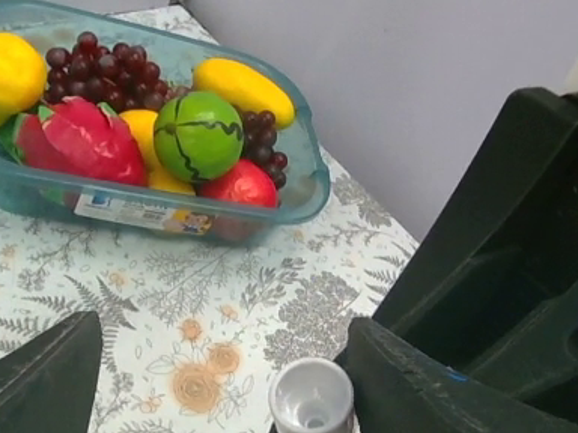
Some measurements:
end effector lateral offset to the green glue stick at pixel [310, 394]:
right 22mm
